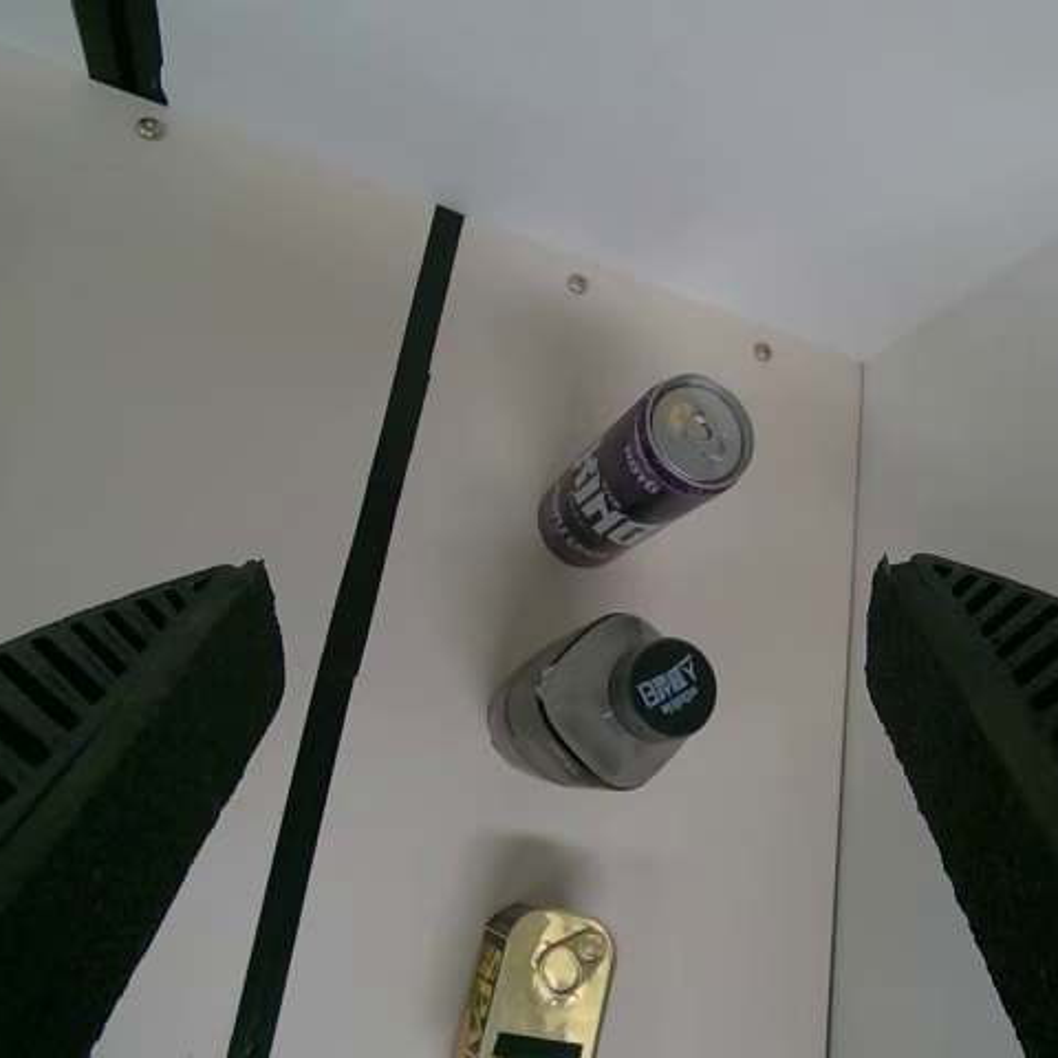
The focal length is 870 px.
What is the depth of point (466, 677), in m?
0.467
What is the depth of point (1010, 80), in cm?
41.3
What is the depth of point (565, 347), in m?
0.547
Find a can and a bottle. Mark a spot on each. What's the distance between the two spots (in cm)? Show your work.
Can: at (675, 450), depth: about 38.1 cm
Bottle: at (598, 710), depth: about 35.0 cm
Gap in the image plane: about 11.2 cm
Depth gap = 38.1 - 35.0 = 3.1 cm
Distance = sqrt(gap in the image plane^2 + depth gap^2) = sqrt(11.2^2 + 3.1^2) = 11.6 cm
